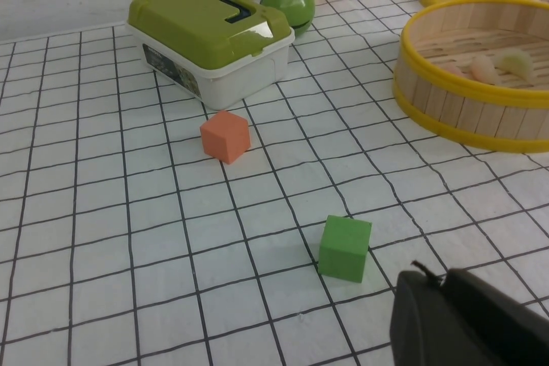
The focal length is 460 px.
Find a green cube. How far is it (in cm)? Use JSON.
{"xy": [346, 232], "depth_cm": 34.8}
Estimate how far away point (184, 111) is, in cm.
54.4
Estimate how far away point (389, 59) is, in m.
0.60
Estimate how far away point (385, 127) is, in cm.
49.5
